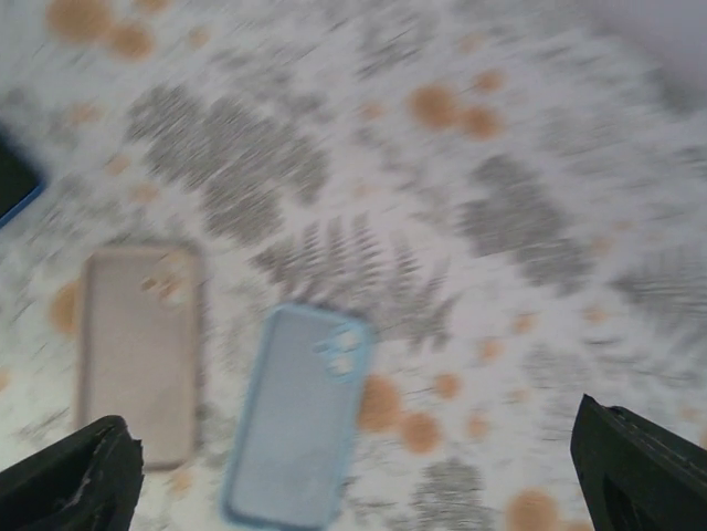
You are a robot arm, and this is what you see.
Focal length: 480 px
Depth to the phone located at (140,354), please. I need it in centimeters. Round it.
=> 33 cm
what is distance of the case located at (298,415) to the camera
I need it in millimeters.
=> 335 mm
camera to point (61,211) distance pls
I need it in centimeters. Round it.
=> 33 cm
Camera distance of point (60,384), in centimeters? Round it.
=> 32 cm
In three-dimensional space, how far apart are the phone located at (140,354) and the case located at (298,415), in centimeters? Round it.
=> 12 cm
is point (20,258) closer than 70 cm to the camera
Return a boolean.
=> true
